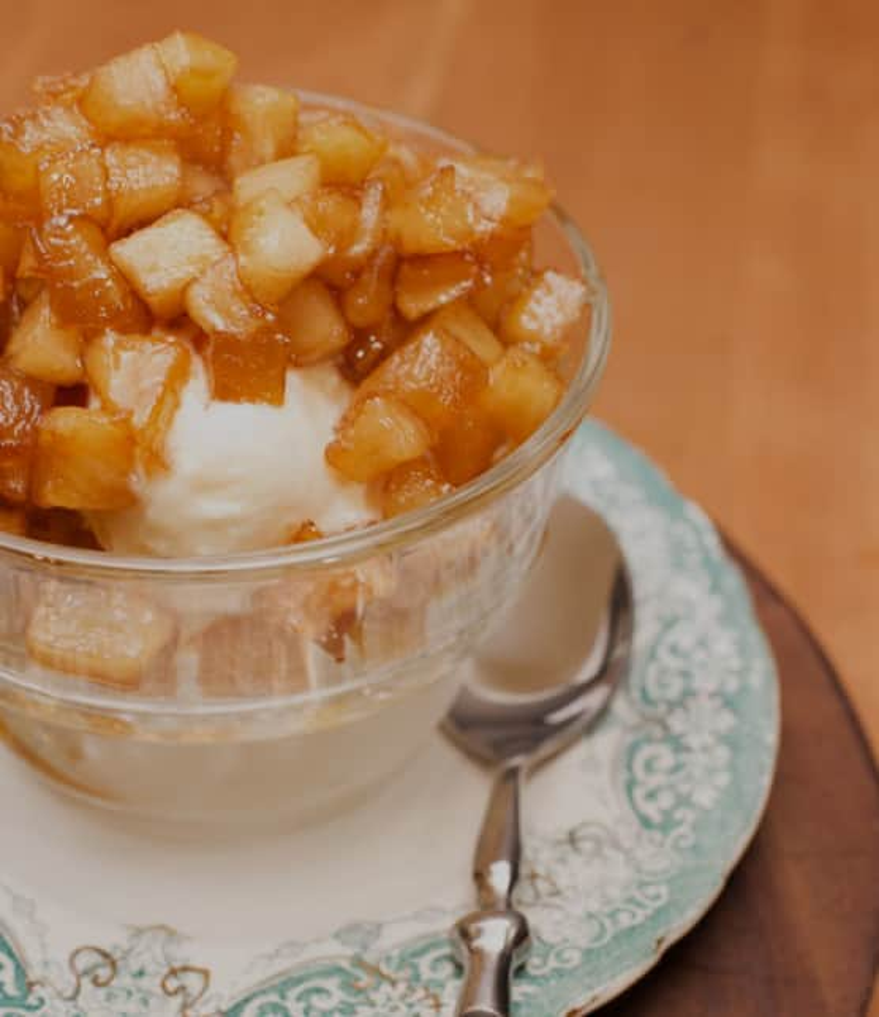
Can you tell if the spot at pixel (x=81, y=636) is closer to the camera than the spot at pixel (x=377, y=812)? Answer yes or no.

Yes

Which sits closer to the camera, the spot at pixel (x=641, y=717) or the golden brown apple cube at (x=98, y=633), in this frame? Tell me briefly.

the golden brown apple cube at (x=98, y=633)

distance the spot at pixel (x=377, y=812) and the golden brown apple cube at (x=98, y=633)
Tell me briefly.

The distance is about 0.073 m.

